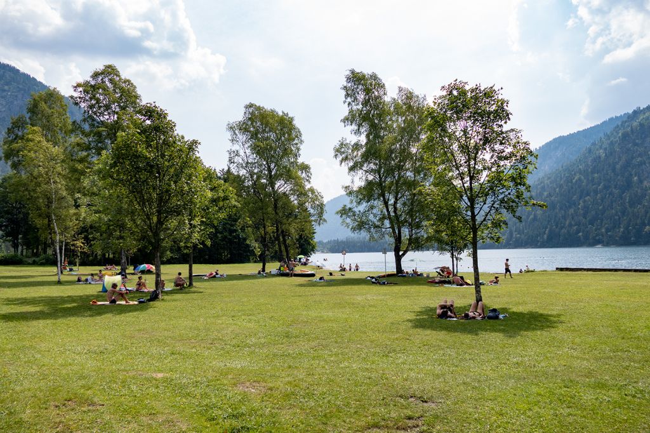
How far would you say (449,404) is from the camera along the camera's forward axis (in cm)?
734

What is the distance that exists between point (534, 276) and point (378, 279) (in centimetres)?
1899

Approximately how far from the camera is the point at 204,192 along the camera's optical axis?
26.1 meters

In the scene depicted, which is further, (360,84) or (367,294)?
(360,84)

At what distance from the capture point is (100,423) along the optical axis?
6.46m

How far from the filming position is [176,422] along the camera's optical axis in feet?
21.4

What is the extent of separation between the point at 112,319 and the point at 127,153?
38.0 feet

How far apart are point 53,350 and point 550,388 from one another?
518 inches

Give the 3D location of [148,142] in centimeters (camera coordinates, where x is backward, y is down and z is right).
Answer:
(-2430, -484, -1154)

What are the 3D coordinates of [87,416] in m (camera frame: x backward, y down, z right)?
(-6.69, 3.60, -4.28)

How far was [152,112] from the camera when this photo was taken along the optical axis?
2423 cm

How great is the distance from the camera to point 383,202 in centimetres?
4353

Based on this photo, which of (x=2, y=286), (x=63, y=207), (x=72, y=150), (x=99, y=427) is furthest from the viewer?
(x=72, y=150)

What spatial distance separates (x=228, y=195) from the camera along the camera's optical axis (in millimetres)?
32031

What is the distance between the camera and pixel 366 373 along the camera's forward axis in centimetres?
907

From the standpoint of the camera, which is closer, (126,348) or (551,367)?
(551,367)

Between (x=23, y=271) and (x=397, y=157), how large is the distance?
49153 millimetres

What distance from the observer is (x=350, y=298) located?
23656mm

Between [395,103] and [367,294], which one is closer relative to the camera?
[367,294]

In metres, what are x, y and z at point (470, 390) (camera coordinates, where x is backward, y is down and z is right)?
(-8.02, 3.76, 3.14)

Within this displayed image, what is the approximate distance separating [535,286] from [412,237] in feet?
46.7

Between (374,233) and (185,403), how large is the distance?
37.1m

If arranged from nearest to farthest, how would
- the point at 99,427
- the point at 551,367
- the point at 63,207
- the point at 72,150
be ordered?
the point at 99,427 → the point at 551,367 → the point at 63,207 → the point at 72,150
